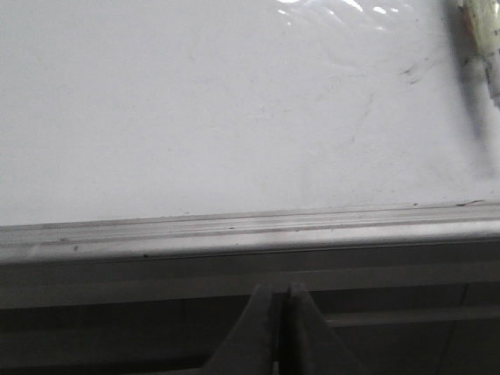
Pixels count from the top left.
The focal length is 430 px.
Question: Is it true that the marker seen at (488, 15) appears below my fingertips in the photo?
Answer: No.

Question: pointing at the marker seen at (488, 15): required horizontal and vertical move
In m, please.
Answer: I'd say 0.107 meters right and 0.078 meters up.

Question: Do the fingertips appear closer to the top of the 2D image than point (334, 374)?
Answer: Yes.

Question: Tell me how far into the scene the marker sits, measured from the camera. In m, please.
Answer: Roughly 0.219 meters from the viewpoint.

